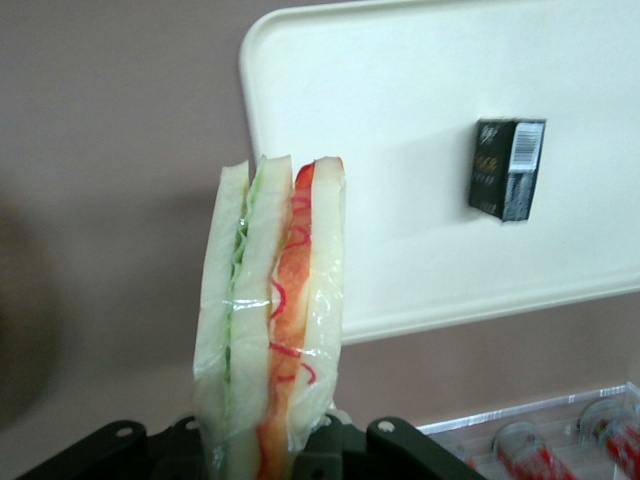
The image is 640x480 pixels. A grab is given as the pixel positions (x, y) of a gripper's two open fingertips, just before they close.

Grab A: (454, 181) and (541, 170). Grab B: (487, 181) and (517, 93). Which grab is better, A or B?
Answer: A

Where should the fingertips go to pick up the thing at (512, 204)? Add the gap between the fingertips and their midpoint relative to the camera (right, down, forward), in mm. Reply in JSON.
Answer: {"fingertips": [[453, 176], [542, 169]], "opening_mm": 77, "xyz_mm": [142, -58, 312]}

